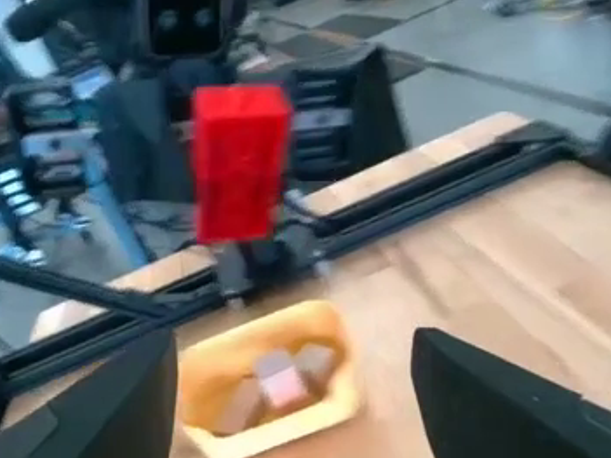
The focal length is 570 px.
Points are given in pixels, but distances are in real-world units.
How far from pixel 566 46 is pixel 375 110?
61.42 inches

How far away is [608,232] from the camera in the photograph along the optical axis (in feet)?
1.791

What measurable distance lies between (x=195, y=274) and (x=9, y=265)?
0.215 meters

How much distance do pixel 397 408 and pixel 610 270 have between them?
8.72 inches

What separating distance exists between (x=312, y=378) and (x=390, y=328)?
10.6 cm

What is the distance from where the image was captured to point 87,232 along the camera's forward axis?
10.536ft

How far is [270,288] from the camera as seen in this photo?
2.115 feet

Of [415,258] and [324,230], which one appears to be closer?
[415,258]

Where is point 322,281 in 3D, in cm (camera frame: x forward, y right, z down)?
(62.8, 1.8, 5.8)

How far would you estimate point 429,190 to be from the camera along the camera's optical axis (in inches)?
27.50

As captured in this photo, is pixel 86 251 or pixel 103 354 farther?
pixel 86 251

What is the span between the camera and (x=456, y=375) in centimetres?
9.0

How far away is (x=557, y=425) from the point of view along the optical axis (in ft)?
0.226

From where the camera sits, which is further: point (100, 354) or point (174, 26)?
point (100, 354)

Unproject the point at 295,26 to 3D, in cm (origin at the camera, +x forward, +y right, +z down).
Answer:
(586.9, -12.3, -206.3)

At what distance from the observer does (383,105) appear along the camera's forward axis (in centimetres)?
259.6

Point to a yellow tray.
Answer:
[216, 424]

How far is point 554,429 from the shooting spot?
68mm

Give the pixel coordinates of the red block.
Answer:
(239, 164)
